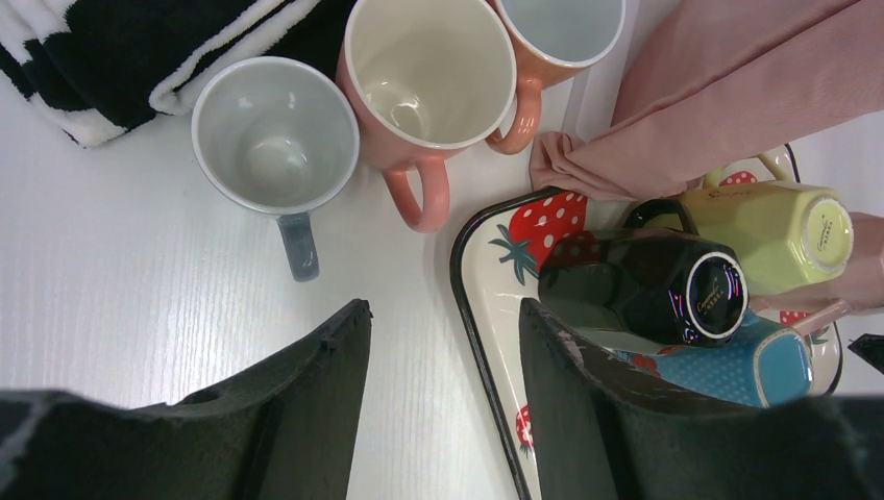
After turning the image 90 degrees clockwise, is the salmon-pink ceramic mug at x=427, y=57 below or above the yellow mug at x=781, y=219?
Above.

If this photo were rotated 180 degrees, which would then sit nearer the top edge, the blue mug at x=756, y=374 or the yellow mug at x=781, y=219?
The blue mug.

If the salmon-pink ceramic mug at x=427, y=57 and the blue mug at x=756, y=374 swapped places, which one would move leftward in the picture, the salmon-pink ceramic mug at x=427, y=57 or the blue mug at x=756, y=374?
The blue mug.

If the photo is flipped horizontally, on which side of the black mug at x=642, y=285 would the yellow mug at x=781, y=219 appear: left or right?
Left.

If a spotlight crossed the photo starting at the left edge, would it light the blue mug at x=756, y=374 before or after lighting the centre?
After.

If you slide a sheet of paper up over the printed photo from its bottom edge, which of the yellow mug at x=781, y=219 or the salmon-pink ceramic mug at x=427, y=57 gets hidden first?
The yellow mug.

